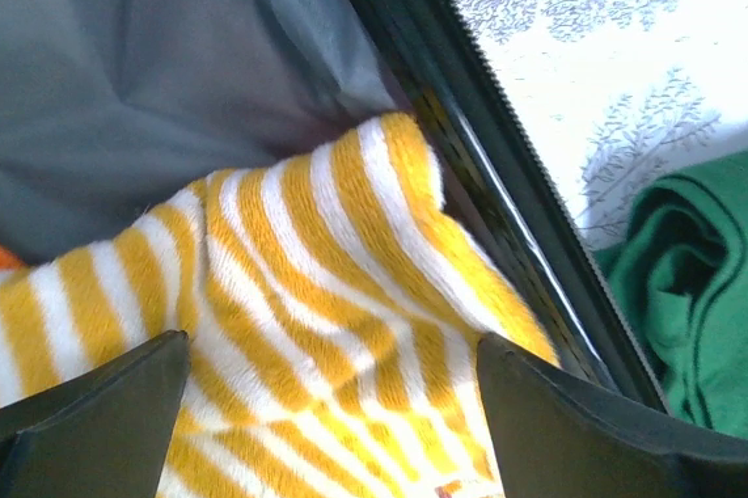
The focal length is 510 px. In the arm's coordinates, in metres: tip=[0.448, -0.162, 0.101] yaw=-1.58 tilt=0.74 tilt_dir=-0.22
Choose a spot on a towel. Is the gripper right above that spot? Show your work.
Towel: pixel (334, 304)
Spot straight below the gripper: (325, 335)
Error right in the picture ≈ 0.003 m
Error up in the picture ≈ 0.010 m
Picture right, in the arm's axes = (cos(yaw), sin(yaw)) = (cos(-1.58), sin(-1.58)) = (-0.009, -1.000)
Picture up, in the arm's axes = (-sin(yaw), cos(yaw)) = (1.000, -0.009)
Move = error right * picture right + error up * picture up = 0.003 * (-0.009, -1.000) + 0.010 * (1.000, -0.009) = (0.010, -0.003) m
New position = tip + move = (0.448, -0.162) + (0.010, -0.003) = (0.458, -0.165) m
Length of the move = sqrt(0.010^2 + (-0.003)^2) = 0.010 m
Lined up (within 0.02 m)? 0.010 < 0.02, so yes
